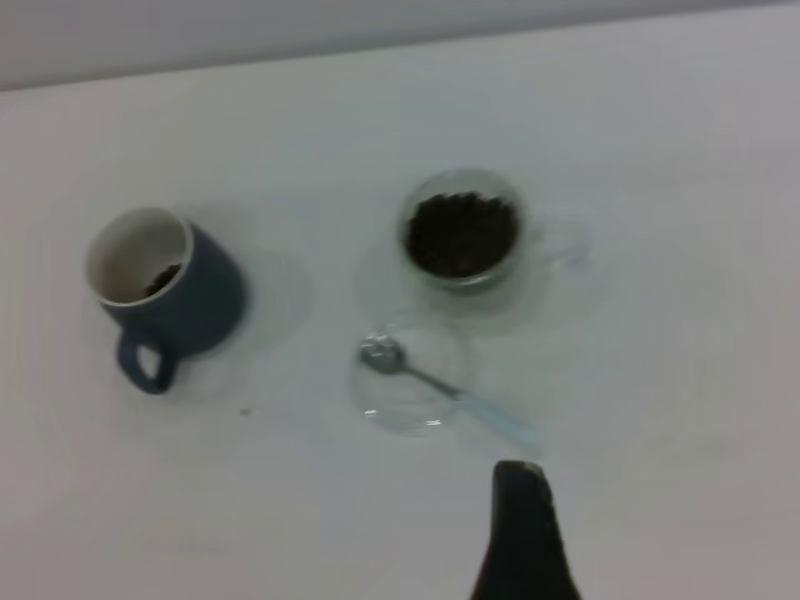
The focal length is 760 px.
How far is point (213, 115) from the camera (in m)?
0.681
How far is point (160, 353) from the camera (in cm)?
54.6
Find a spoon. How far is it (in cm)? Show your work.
Pixel: (381, 353)
Edge pixels: (363, 341), (529, 445)
Size in the image = sqrt((529 - 363)^2 + (445 - 341)^2) = 196 px
Real size: about 13.7 cm
Distance from the camera = focal length * real size / size in the image = 760 * 13.7 / 196 = 53.1 cm
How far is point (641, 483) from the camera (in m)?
0.464
